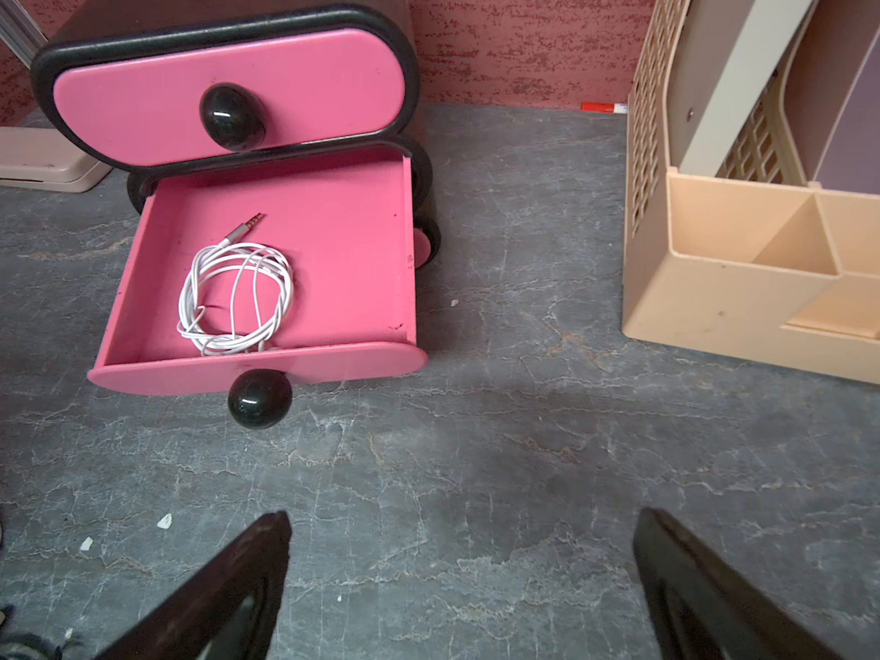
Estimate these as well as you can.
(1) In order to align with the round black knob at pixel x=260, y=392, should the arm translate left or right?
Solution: left
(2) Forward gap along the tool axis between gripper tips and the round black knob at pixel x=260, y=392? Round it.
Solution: ~9 centimeters
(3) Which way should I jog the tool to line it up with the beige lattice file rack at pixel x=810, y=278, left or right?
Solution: right
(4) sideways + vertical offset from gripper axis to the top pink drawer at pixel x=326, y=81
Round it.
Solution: left: 7 centimeters, up: 11 centimeters
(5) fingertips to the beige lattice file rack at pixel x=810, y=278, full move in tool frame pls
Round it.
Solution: right: 18 centimeters, up: 2 centimeters, forward: 12 centimeters
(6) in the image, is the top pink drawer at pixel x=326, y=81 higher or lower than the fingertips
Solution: higher
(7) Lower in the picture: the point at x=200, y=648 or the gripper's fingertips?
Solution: the point at x=200, y=648
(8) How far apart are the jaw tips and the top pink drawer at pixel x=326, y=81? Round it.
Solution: ~21 centimeters
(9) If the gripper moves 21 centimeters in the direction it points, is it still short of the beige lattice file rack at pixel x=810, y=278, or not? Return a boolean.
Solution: false
